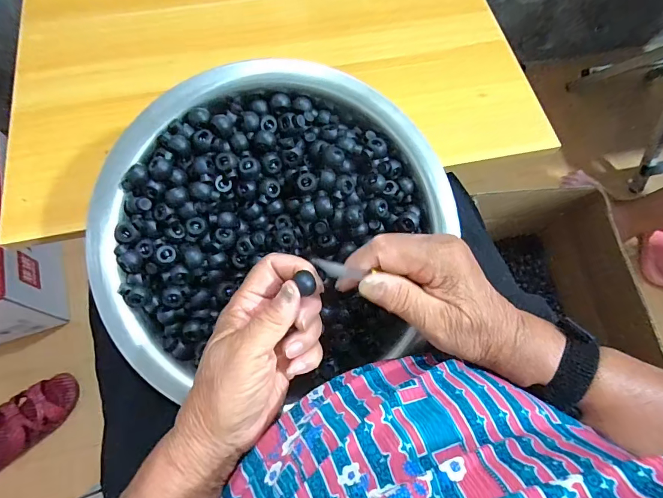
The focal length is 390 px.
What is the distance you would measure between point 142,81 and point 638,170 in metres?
1.091

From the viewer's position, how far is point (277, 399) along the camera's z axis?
28.1 centimetres

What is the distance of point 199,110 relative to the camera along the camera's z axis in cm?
31.3

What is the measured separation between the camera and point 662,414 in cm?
23.6

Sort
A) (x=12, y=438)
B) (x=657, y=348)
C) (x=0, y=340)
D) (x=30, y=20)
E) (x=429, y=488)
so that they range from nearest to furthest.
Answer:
(x=429, y=488) → (x=30, y=20) → (x=657, y=348) → (x=12, y=438) → (x=0, y=340)

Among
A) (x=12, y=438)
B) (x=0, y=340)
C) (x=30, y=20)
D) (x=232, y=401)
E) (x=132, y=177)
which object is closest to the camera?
(x=232, y=401)

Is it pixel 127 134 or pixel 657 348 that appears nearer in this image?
pixel 127 134

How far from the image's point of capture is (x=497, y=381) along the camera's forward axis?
0.855 feet

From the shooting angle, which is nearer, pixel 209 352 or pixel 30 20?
pixel 209 352

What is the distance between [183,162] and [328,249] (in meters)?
0.140

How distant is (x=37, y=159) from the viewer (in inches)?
16.54

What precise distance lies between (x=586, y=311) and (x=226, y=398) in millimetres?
714

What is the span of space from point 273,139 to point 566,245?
2.128 ft

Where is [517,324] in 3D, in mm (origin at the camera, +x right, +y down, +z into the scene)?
(125, 51, 265)

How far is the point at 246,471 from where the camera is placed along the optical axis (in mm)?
250

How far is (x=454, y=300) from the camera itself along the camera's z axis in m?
0.248

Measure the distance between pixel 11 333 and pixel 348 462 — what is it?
3.018 ft

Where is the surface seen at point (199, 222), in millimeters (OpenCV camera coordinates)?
(-107, -22, 320)

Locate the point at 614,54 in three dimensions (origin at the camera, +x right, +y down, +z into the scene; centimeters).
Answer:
(74.4, -51.1, 103.6)

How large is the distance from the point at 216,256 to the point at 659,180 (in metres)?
1.069

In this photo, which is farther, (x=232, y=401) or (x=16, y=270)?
(x=16, y=270)

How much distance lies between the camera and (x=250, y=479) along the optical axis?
0.801 feet

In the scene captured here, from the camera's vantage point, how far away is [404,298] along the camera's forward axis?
0.247m
